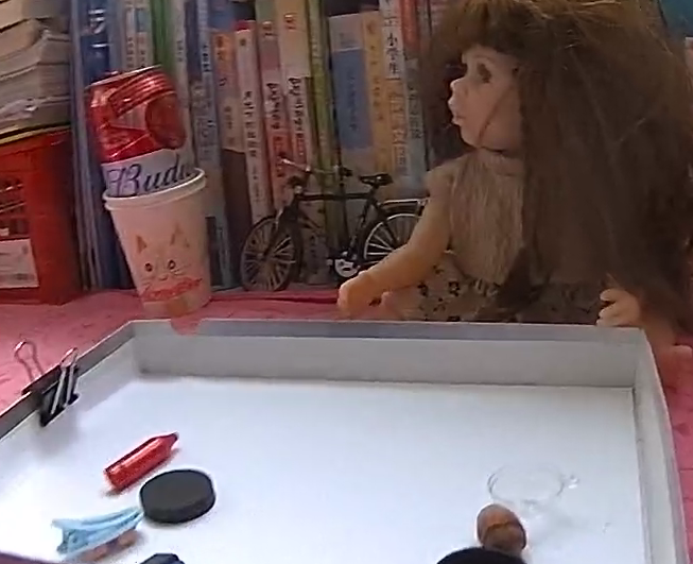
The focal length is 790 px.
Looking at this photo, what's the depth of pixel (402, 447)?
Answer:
Approximately 36.4 cm.
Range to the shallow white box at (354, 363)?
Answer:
Approximately 43.7 cm.
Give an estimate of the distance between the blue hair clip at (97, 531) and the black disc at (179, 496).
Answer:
Approximately 4.2 cm.
